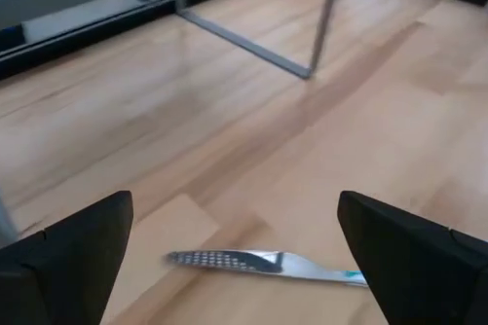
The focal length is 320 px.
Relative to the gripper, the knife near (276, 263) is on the right.
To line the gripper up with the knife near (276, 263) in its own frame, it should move 0.032m right and 0.081m down.
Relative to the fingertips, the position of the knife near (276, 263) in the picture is lower.
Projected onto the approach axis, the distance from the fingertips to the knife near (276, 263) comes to 0.071m.
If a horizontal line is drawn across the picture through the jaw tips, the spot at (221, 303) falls below it.
